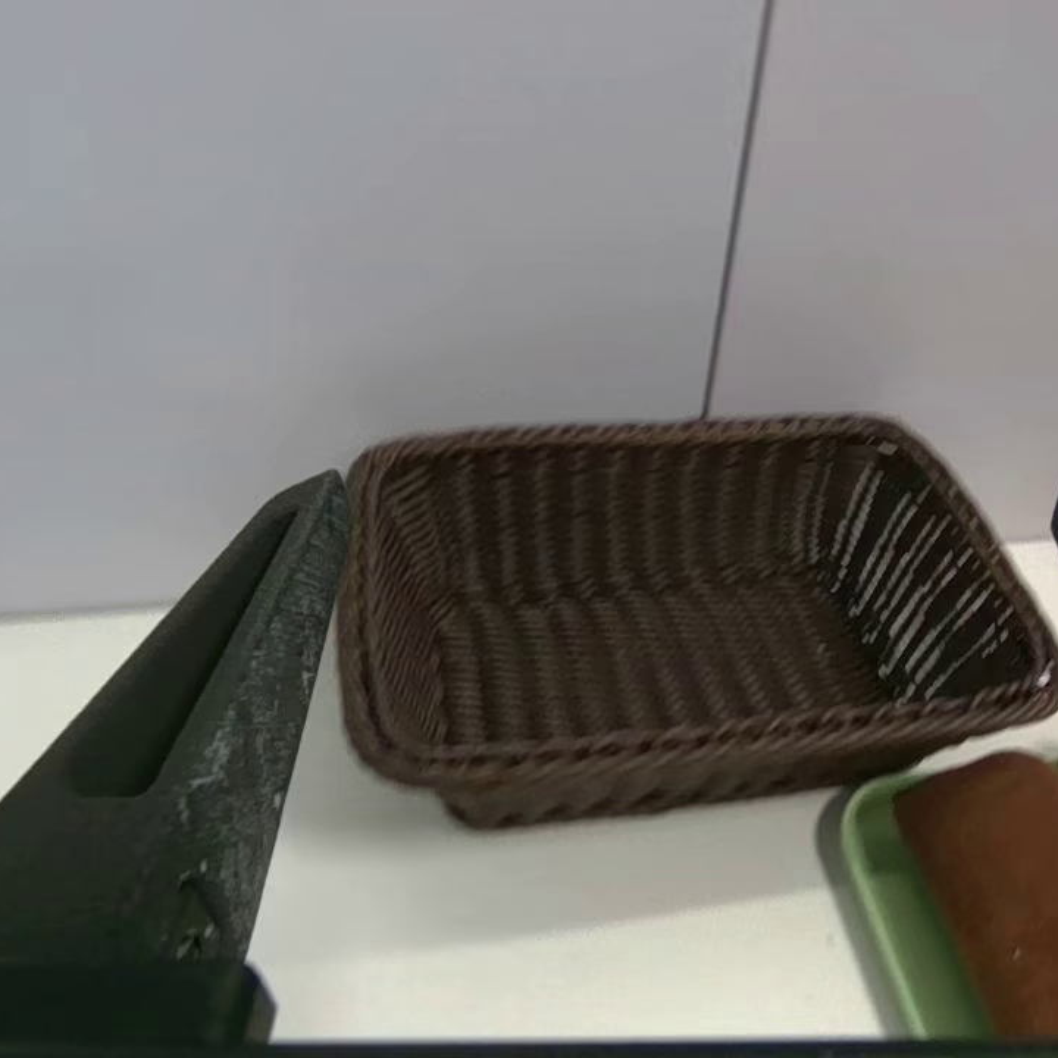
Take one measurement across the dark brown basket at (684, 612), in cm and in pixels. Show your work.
True span ≈ 18.7 cm
Edge pixels: (677, 423), (714, 800)
Span in pixels = sqrt((714 - 677)^2 + (800 - 423)^2) = 379 px
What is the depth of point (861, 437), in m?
0.508
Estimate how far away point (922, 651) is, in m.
0.477
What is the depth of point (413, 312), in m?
0.431
